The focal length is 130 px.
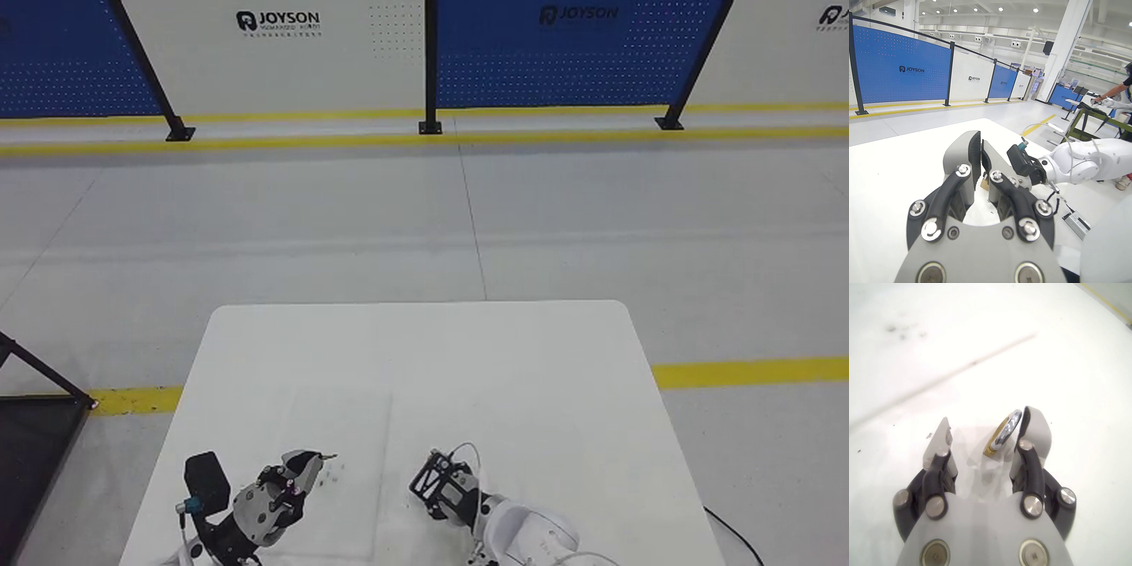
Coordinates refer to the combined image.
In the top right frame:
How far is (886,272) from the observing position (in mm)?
174

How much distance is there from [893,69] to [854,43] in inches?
20.68

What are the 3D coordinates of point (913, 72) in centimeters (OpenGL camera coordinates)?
(-125.9, 112.8, -199.3)

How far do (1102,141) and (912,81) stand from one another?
256.0 cm

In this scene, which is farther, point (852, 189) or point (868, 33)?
point (868, 33)

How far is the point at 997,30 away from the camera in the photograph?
21.575 ft

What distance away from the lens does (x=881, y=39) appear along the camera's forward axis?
1.472 metres

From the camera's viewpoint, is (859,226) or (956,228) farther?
(859,226)

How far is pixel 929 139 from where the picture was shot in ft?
1.716

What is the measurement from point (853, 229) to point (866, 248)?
1.88 inches

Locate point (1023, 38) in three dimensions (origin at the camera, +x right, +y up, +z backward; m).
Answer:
(1.697, 5.211, -6.367)

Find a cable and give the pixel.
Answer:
(1070, 208)

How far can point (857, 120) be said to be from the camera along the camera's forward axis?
161.3cm

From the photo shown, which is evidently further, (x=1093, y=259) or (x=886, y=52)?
(x=886, y=52)

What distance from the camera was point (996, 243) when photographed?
0.198 feet

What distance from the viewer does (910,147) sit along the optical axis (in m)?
0.448

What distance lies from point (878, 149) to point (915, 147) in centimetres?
11.3

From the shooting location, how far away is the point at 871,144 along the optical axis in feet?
1.342
